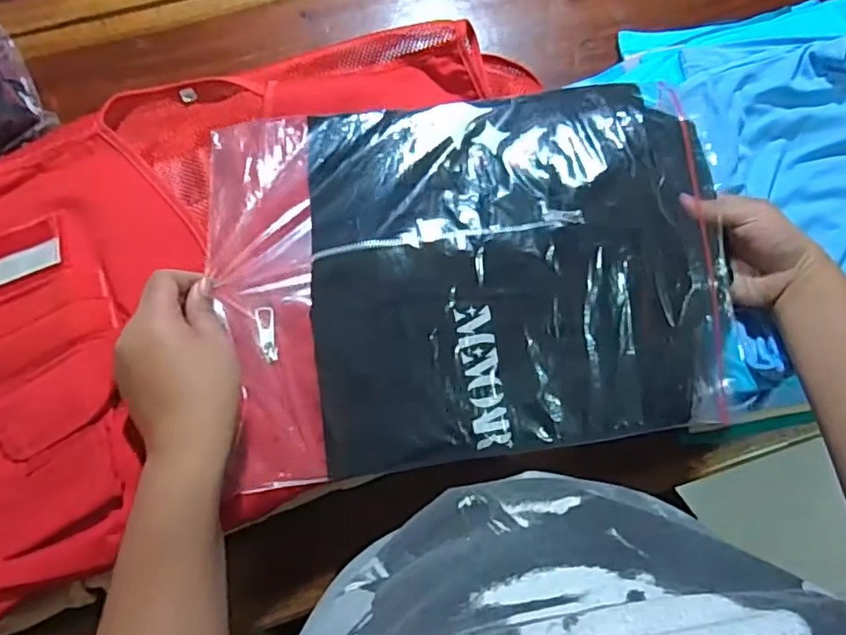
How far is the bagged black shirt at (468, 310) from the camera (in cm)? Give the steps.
Endpoints: (217, 307), (723, 244)
Real size ~ 38.9 cm
Size in pixels = sqrt((723 - 217)**2 + (307 - 244)**2) = 510 px
Focal length ~ 600 px
Distance from the camera = focal length * real size / size in pixels = 600 * 38.9 / 510 = 45.8 cm
